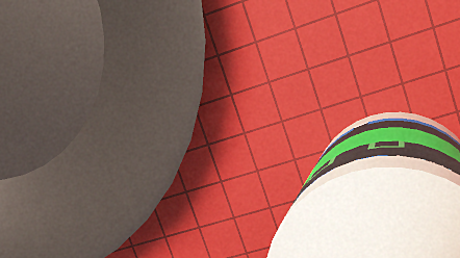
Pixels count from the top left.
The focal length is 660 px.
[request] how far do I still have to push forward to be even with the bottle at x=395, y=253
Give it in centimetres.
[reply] 2.3 centimetres
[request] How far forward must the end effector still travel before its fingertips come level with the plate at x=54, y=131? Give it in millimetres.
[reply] 150 millimetres
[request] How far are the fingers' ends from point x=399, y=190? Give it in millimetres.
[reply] 55 millimetres
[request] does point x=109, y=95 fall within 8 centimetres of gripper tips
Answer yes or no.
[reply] No
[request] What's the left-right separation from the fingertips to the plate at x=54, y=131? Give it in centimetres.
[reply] Left 8.0 centimetres
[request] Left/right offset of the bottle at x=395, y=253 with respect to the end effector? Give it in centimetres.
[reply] Right 3.2 centimetres
